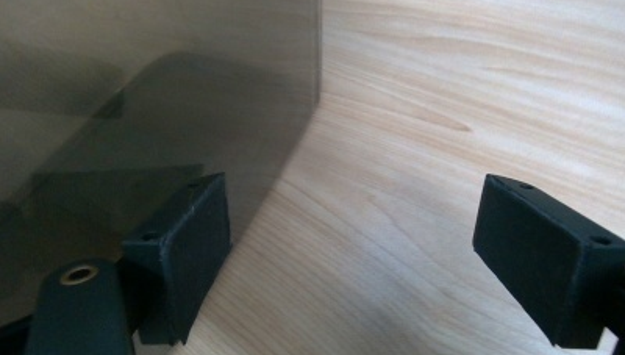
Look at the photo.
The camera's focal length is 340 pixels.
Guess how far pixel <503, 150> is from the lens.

I'd say 15.6cm.

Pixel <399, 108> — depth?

Around 17.8cm.

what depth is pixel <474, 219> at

I'd estimate 14.0cm.

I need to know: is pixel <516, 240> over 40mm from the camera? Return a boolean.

True

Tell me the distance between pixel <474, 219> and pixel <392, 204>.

Roughly 3.4cm in a straight line.

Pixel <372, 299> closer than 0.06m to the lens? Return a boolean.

False

